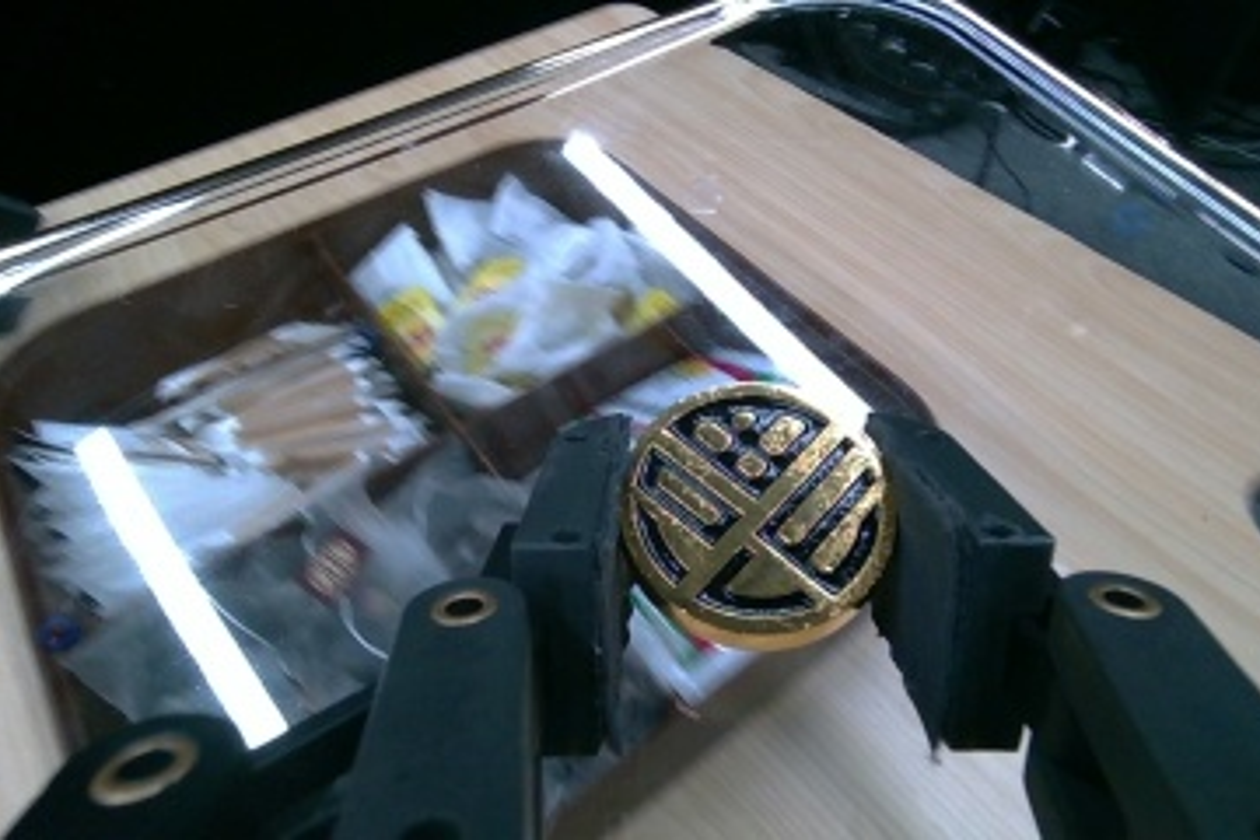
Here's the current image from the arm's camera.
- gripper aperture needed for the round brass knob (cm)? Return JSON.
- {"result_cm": 3.3}
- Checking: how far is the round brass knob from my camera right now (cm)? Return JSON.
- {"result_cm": 9.1}
